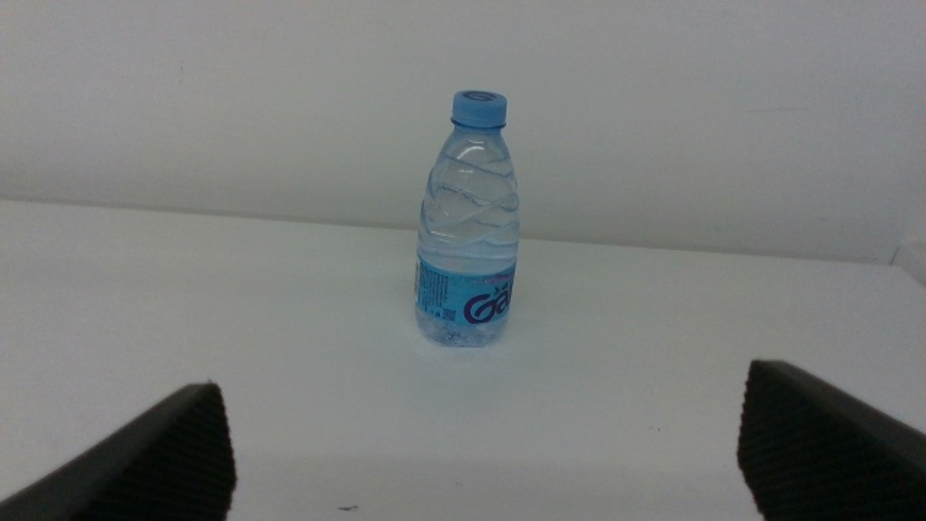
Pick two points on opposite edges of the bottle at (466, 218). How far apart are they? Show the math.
True size: about 6.0 cm
Edges: (419, 215), (518, 222)
Size in pixels = sqrt((518 - 419)^2 + (222 - 215)^2) = 99 px
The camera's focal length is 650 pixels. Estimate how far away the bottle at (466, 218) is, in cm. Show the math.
Distance = focal length * true size / size in pixels = 650 * 6.0 / 99 = 39.4 cm
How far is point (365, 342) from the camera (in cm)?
44.6
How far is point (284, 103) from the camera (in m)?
0.593
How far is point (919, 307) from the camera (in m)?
0.577
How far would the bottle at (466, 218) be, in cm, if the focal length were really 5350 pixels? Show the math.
Distance = focal length * true size / size in pixels = 5350 * 6.0 / 99 = 324.2 cm
